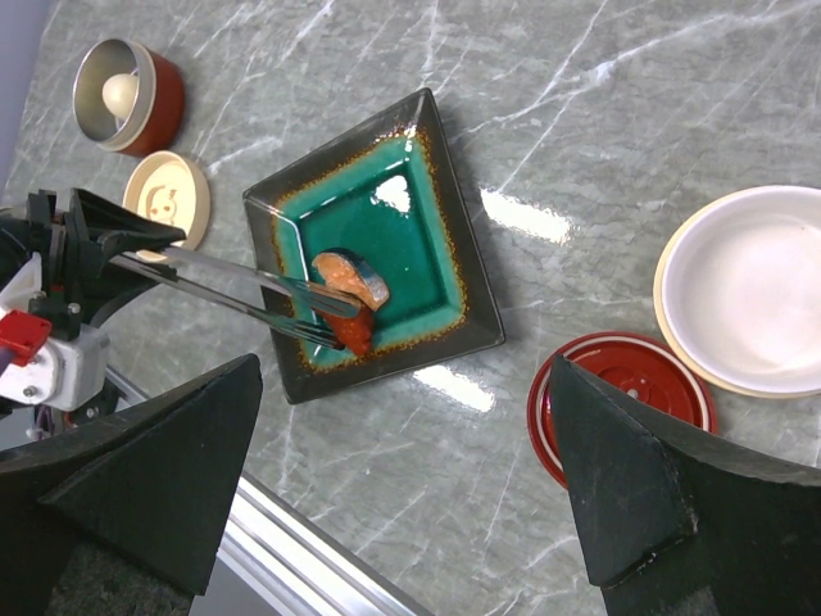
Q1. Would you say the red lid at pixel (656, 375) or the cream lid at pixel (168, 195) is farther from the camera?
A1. The cream lid.

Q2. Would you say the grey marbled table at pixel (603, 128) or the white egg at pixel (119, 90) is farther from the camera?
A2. The white egg.

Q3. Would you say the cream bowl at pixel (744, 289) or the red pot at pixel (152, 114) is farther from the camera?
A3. The red pot.

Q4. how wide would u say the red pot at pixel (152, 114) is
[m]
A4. Approx. 0.124 m.

